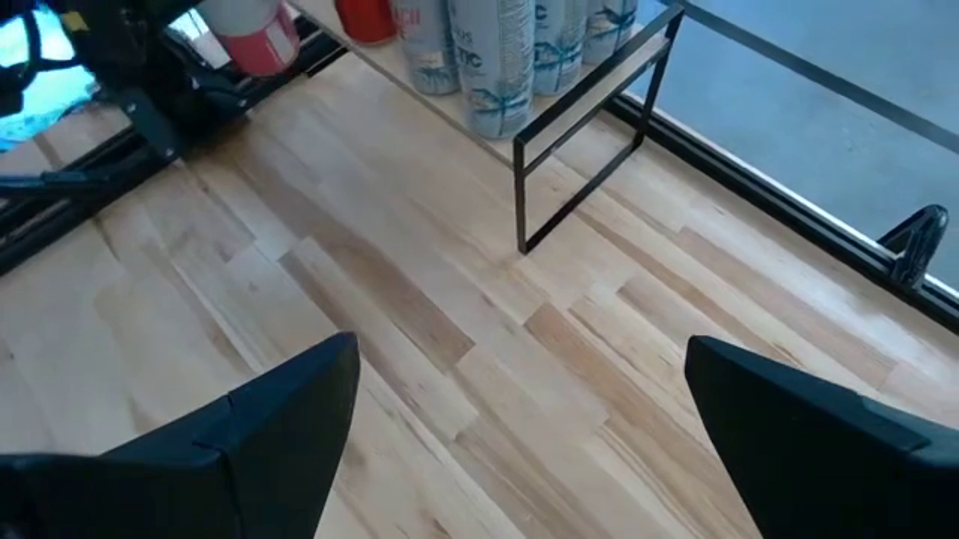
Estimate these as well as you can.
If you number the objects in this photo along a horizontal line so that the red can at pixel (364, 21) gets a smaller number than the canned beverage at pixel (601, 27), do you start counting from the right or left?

Left

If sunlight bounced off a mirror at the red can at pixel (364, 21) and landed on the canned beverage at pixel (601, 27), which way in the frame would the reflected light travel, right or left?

Right

